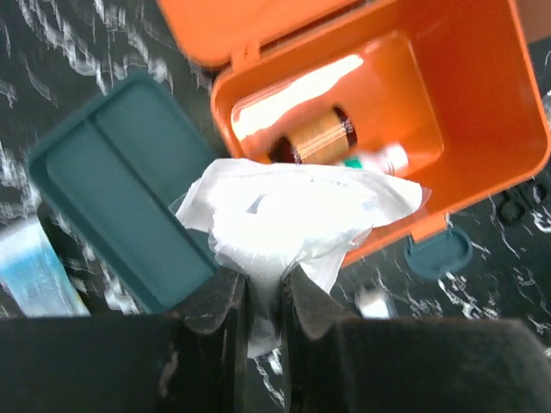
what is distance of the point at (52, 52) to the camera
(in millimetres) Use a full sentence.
The range from the camera to the point at (52, 52) is 321 mm.
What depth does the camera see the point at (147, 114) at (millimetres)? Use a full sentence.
Along the camera's viewing axis, the point at (147, 114) is 338 mm out.
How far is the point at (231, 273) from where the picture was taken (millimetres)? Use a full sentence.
The z-distance from the camera to the point at (231, 273) is 108 mm.
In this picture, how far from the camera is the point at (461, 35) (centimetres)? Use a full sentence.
The point at (461, 35) has a depth from the camera of 27.3 cm.
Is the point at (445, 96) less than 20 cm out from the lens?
nope
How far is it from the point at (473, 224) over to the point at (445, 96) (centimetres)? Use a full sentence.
As the crow flies, the point at (473, 224) to the point at (445, 96) is 15.4 cm.
